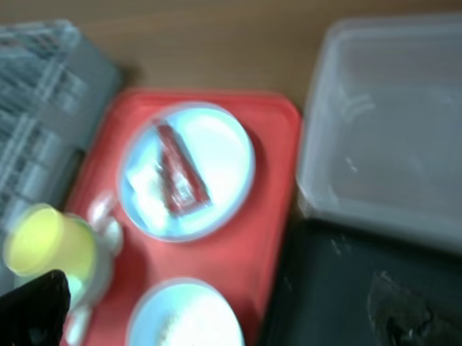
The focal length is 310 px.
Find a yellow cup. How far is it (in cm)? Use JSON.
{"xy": [51, 241], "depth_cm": 32.7}
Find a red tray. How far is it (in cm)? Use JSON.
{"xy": [228, 259], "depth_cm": 35.4}
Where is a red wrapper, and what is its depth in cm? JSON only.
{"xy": [186, 195], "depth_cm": 38.0}
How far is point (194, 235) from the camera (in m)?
0.359
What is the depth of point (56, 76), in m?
0.437
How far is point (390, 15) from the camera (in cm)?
40.3
